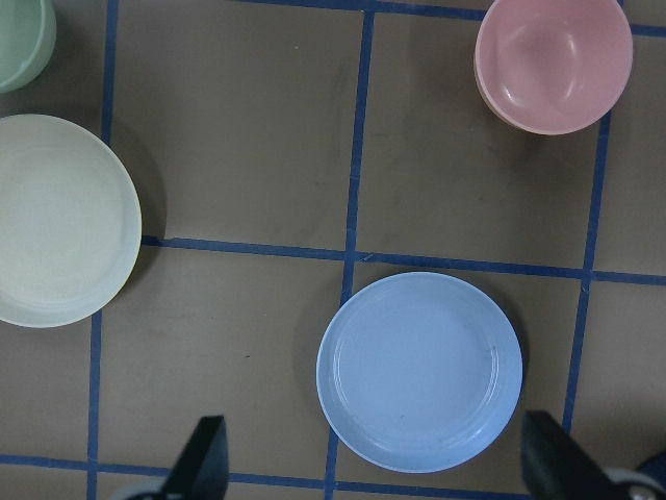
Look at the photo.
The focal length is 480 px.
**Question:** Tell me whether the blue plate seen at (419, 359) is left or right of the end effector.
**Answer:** right

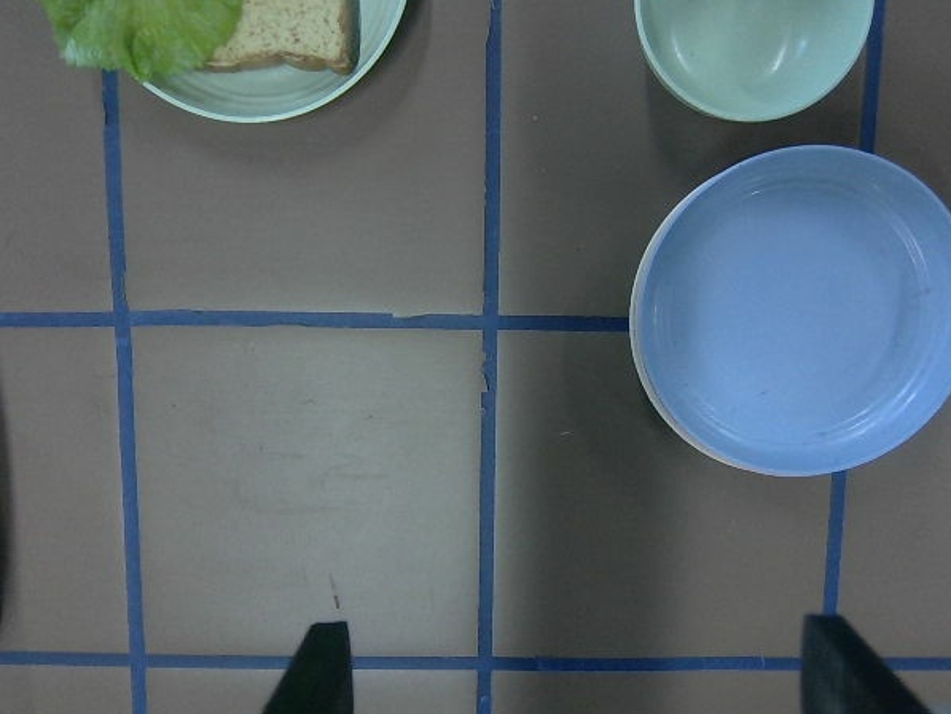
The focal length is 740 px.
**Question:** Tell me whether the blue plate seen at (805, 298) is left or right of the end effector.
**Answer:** right

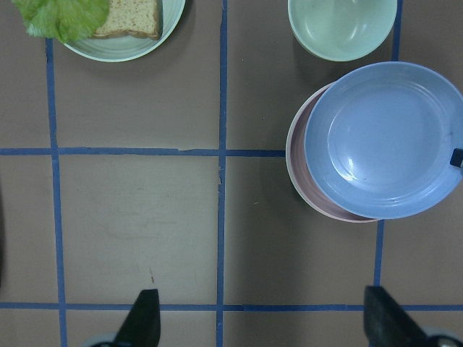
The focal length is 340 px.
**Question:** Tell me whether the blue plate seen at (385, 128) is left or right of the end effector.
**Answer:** right

